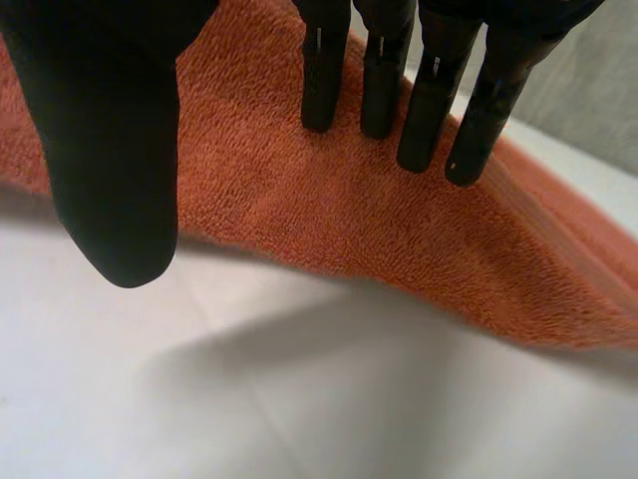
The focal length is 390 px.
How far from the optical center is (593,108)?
496 millimetres

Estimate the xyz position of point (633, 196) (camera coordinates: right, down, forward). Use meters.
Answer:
(0.347, -0.044, 0.424)

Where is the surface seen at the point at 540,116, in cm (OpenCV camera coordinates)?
(31.5, -16.8, 54.5)

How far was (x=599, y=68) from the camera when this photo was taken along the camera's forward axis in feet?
1.579

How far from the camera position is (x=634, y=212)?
0.393 meters

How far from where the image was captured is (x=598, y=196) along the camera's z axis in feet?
1.321

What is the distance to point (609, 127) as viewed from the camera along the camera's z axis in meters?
0.487

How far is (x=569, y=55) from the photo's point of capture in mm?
502

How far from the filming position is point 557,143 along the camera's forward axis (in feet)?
1.707

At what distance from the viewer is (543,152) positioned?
0.474 meters

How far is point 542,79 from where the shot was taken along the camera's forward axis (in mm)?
533
